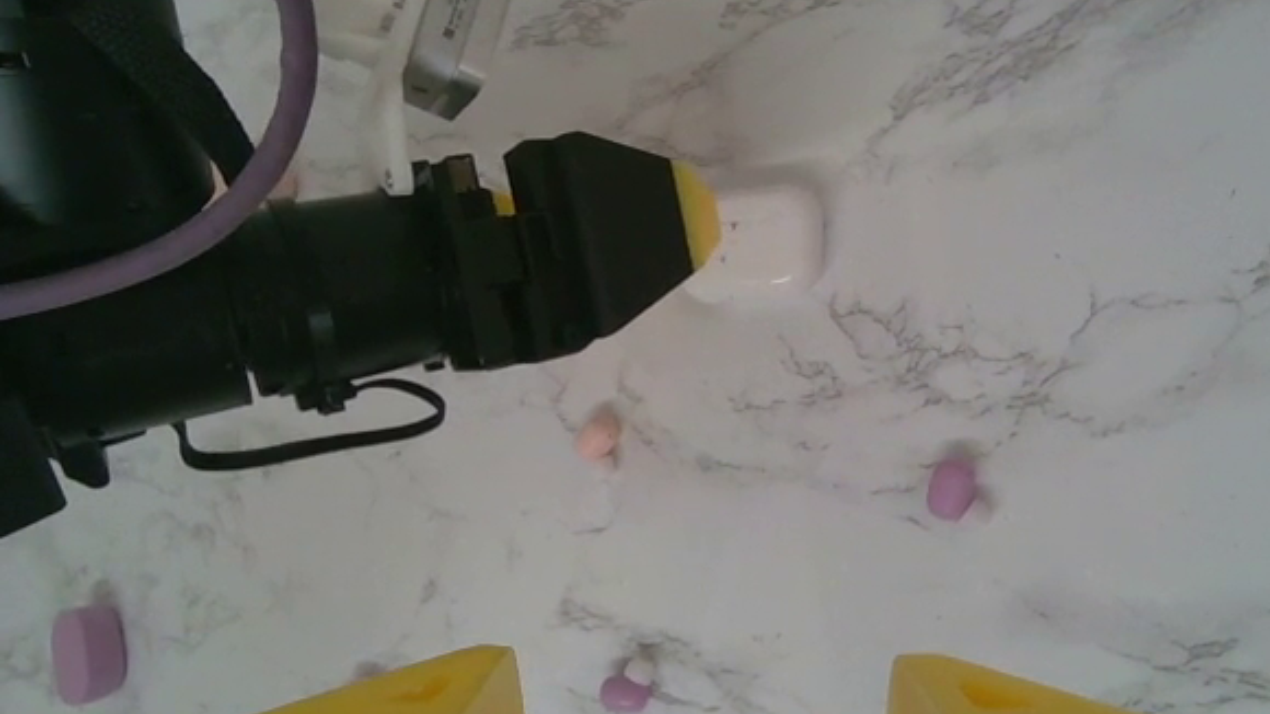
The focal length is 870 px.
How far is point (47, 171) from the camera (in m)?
0.186
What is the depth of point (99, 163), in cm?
19.1
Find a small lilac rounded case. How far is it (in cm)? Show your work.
Position in the image: (88, 651)
Endpoints: (83, 606), (95, 699)
Size in pixels = √((95 − 83)² + (699 − 606)²) = 94 px
True size ≈ 5.8 cm
Depth = focal length × true size ÷ size in pixels = 870 × 5.8 ÷ 94 = 53.7 cm
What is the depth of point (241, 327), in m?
0.225
